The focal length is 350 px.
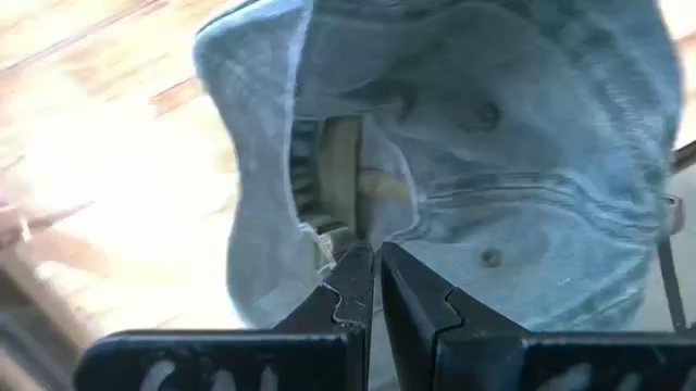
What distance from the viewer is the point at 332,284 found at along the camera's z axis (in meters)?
0.075

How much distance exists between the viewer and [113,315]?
267 mm

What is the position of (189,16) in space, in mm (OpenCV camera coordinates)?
(-105, -119, 227)

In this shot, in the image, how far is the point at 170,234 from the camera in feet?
0.853

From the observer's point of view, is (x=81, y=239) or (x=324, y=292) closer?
(x=324, y=292)

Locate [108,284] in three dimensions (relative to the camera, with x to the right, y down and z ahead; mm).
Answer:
(-181, 63, 260)

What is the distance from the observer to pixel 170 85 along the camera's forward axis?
23.6 cm

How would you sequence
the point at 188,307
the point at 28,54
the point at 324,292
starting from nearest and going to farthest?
the point at 324,292
the point at 28,54
the point at 188,307

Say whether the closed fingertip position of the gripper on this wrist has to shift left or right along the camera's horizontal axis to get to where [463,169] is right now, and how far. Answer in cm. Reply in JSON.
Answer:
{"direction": "right", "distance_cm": 4.4}

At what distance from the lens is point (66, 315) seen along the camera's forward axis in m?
0.258

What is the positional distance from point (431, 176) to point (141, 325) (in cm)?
25.3

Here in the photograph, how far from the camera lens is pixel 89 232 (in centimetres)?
24.9

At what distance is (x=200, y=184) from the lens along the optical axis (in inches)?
10.04

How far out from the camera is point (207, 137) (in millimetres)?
248

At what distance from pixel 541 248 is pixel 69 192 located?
0.968ft

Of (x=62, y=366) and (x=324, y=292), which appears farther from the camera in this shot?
(x=62, y=366)

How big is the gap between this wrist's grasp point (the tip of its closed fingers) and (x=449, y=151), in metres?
0.079

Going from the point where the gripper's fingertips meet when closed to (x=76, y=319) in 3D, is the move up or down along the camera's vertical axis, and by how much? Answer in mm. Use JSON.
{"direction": "down", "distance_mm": 71}

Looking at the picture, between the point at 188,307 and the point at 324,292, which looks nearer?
the point at 324,292

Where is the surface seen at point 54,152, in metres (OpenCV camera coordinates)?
(-0.197, -0.031, 0.232)

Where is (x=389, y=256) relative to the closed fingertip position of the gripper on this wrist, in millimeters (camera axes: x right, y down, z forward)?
(0, -4, -16)

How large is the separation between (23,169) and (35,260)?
6.4cm

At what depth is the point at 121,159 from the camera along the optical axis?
24.1 cm

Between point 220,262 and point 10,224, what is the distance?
0.138m

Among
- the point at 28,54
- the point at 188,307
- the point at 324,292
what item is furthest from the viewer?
the point at 188,307

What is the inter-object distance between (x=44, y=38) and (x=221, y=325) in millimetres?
231

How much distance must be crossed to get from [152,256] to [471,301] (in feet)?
0.851
